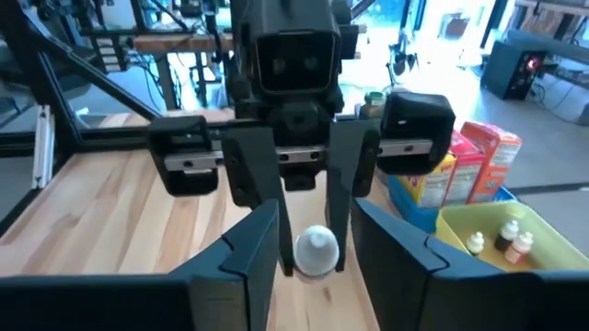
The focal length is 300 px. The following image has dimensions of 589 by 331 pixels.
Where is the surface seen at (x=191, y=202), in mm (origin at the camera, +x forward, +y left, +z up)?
(491, 167, -62)

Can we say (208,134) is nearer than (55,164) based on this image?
Yes

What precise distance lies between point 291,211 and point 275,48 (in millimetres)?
342

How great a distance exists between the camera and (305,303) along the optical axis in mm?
347

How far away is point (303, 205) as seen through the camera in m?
0.49

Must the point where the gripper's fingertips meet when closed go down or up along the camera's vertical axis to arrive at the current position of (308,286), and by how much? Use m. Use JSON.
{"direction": "down", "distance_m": 0.131}

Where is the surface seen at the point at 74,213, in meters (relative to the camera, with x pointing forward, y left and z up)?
(0.467, 0.346, -0.077)

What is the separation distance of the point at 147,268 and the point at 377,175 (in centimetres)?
39.4

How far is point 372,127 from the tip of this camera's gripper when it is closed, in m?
0.07

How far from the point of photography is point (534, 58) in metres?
2.76

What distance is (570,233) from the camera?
1533mm

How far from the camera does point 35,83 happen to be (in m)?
0.53

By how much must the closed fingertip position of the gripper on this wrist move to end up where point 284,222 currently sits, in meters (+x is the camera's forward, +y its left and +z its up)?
(0.027, 0.014, -0.008)

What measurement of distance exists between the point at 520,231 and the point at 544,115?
3102mm

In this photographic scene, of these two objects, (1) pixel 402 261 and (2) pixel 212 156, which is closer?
(1) pixel 402 261

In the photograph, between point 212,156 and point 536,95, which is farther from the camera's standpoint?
point 536,95

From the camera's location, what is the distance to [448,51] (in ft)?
12.22

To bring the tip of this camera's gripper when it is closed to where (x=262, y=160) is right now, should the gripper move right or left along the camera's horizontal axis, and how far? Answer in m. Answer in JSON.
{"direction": "left", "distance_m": 0.027}

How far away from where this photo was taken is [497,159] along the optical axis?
1.321 feet

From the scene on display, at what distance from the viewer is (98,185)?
52.6 cm

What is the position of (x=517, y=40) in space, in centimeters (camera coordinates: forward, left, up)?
(279.8, -212.6, 117.6)

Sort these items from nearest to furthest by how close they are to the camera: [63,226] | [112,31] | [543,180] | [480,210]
[480,210], [63,226], [112,31], [543,180]

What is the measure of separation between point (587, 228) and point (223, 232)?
6.584 ft

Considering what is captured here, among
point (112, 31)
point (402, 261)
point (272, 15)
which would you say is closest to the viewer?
point (402, 261)

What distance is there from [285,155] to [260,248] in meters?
0.12

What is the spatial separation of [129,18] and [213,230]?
1660 millimetres

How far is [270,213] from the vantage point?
0.298 ft
